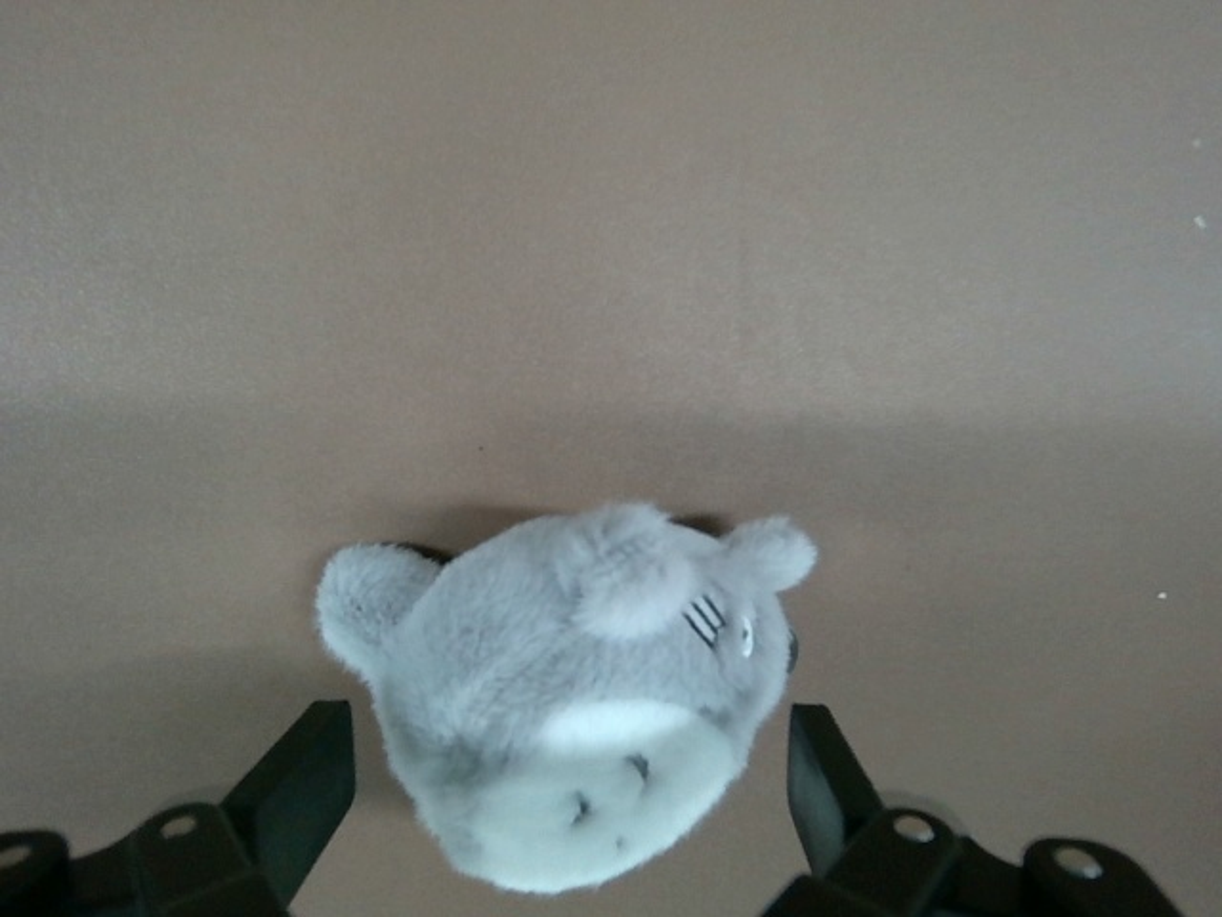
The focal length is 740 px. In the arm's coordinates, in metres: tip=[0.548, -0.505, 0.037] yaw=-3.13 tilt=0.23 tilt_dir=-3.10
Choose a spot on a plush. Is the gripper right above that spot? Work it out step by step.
Plush: pixel (575, 679)
Spot straight below the gripper: (570, 746)
Error right in the image ~ -0.004 m
Error up in the image ~ 0.027 m
Image right, in the arm's axes = (cos(yaw), sin(yaw)) = (cos(-3.13), sin(-3.13)) = (-1.000, -0.012)
Image up, in the arm's axes = (-sin(yaw), cos(yaw)) = (0.012, -1.000)
Move = error right * image right + error up * image up = -0.004 * (-1.000, -0.012) + 0.027 * (0.012, -1.000) = (0.004, -0.027) m
Goal = tip + move = (0.548, -0.505) + (0.004, -0.027) = (0.552, -0.532) m
Distance to move = sqrt(0.004**2 + (-0.027)**2) = 0.027 m
Lined up (within 0.02 m)? 0.027 >= 0.02, so no
